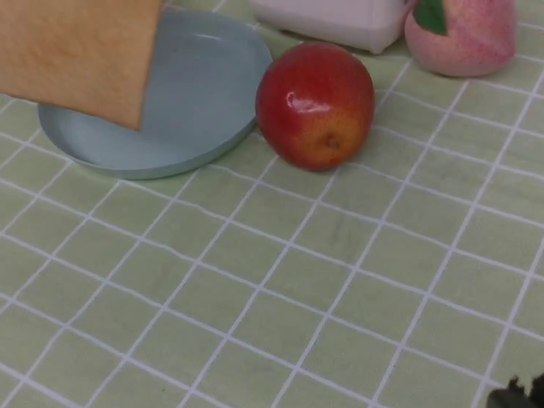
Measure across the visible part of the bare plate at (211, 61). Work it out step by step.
Actual size ≈ 17.5 cm
Edge pixels: (85, 164), (259, 35)
Size in pixels = √((259 − 85)² + (164 − 35)²) = 217 px
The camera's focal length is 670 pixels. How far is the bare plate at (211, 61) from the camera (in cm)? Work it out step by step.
Depth = focal length × actual size / size in pixels = 670 × 17.5 / 217 = 54.0 cm
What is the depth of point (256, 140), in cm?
49.6
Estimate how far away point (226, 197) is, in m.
0.47
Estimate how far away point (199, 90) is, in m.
0.53
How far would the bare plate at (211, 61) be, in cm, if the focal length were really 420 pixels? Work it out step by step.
Depth = focal length × actual size / size in pixels = 420 × 17.5 / 217 = 33.9 cm
